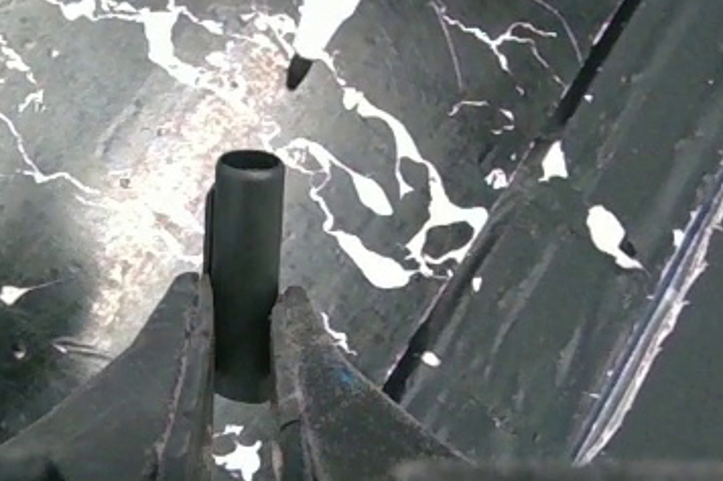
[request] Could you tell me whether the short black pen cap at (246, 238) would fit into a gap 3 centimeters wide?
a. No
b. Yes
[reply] b.
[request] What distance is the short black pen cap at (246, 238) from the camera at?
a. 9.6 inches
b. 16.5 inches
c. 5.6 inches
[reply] c.
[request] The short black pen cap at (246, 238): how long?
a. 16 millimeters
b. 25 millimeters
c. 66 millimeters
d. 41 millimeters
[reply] d.
